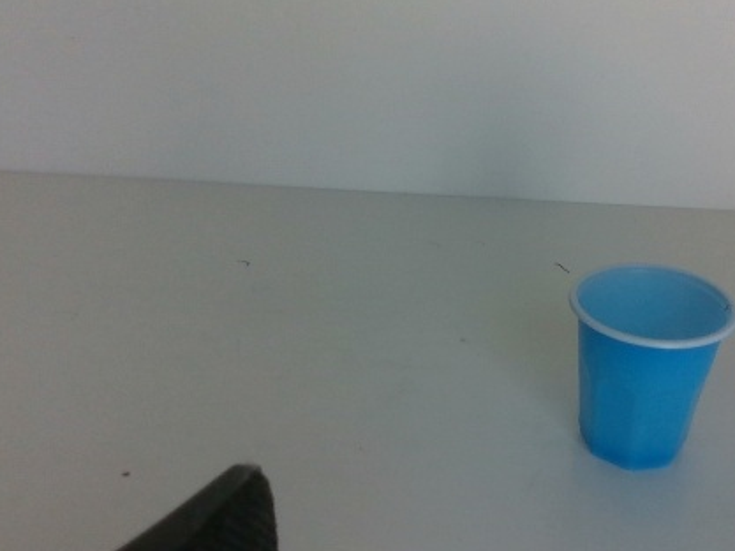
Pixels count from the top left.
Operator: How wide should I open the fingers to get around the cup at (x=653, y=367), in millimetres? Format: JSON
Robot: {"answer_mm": 56}
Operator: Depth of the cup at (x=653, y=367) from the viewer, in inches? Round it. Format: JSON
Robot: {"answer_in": 13}
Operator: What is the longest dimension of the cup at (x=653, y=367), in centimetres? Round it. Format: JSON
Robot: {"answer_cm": 9}
